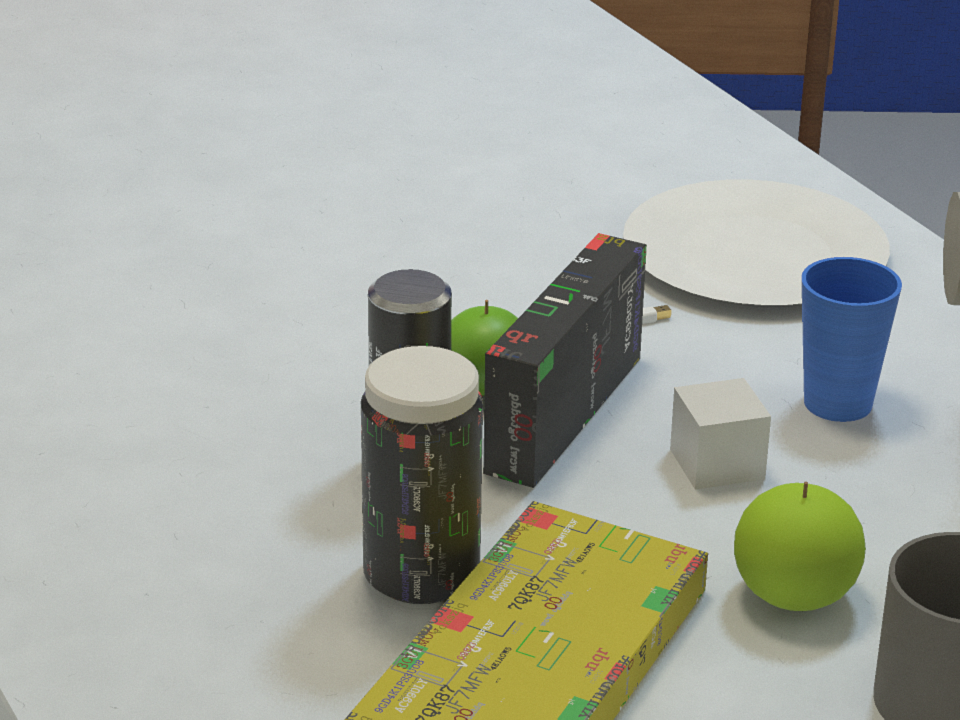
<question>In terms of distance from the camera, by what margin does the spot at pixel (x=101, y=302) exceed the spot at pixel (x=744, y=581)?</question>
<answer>0.28 meters</answer>
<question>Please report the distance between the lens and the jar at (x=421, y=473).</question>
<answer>1.35 meters</answer>
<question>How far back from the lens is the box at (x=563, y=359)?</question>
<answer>1.50 meters</answer>
